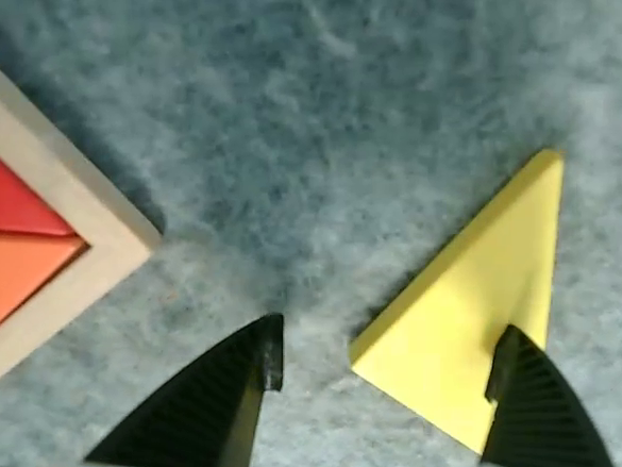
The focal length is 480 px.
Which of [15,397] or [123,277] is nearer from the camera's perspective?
[123,277]

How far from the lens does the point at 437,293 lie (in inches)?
4.46

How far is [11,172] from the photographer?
10.0 centimetres

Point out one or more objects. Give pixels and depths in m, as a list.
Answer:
- flat yellow triangle (474, 292): 0.114 m

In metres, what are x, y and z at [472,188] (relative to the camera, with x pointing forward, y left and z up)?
(0.112, -0.038, 0.010)

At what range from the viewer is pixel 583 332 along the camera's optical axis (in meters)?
0.126

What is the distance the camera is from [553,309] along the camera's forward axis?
0.405 ft

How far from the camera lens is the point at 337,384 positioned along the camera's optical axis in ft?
0.435

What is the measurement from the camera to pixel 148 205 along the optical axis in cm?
11.3

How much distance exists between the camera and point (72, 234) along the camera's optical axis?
0.107 meters

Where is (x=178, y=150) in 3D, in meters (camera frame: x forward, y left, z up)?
(0.108, 0.030, 0.019)

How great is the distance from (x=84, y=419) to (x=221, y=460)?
0.251 ft

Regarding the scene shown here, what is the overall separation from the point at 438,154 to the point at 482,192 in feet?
0.046

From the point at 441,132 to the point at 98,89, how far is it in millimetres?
75

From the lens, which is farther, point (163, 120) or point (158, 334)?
point (158, 334)

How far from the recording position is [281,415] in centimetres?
13.7

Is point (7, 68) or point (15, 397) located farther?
point (15, 397)

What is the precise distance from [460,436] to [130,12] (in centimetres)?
13.1
